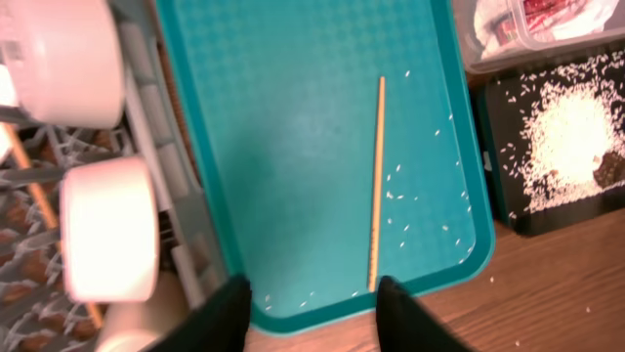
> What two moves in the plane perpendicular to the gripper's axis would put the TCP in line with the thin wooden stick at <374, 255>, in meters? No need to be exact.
right by 0.07, down by 0.17
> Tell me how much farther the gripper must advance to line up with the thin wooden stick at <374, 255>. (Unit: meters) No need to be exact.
0.22
